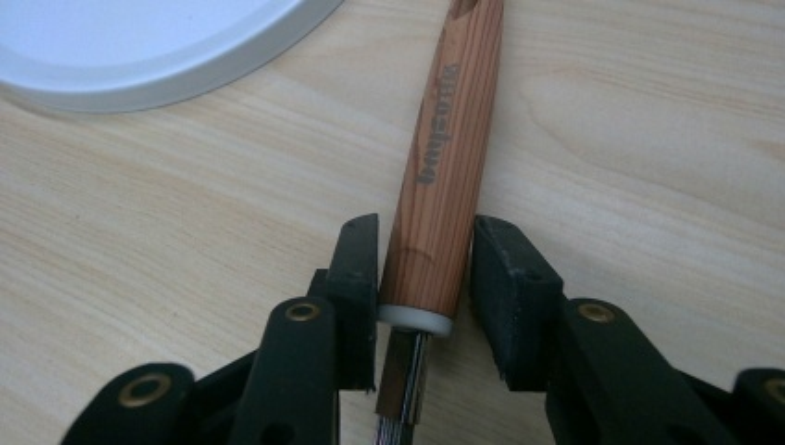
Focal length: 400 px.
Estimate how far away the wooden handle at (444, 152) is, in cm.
9.3
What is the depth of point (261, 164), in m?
0.137
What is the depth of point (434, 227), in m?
0.086
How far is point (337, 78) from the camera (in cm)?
14.2
